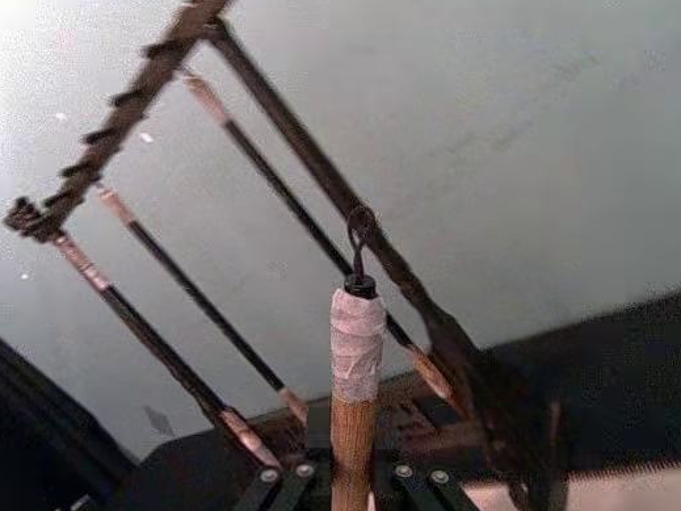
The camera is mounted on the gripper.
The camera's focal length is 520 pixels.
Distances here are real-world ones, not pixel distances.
range the point at 441,201 to the point at 417,151: 4.7 centimeters
range the point at 504,212 to the point at 105,170: 43.1 centimeters
range the point at 238,183 to the point at 50,141: 25.1 centimeters
the point at 441,201 observed depth: 43.1 centimeters
